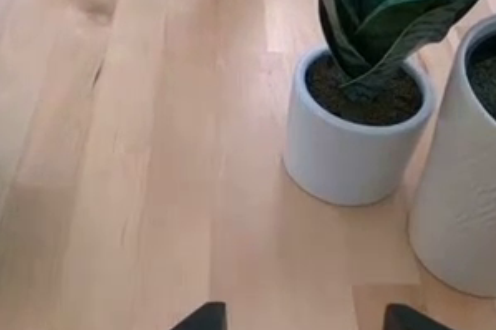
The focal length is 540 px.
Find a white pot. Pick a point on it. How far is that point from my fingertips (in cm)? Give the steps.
Where the fingertips would meet: pixel (306, 329), depth ~ 10.9 cm
White pot: pixel (345, 156), depth ~ 35.4 cm
Ahead = object depth - fingertip depth = 35.4 - 10.9 = 24.5 cm
Right of the fingertips ~ 5.0 cm
Down from the fingertips ~ -7.3 cm
Straight-line distance = sqrt(ahead**2 + right**2 + down**2) = sqrt(24.5**2 + 5.0**2 + (-7.3)**2) = 26.0 cm
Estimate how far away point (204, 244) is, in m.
0.365
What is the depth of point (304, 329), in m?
0.334
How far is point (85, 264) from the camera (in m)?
0.347
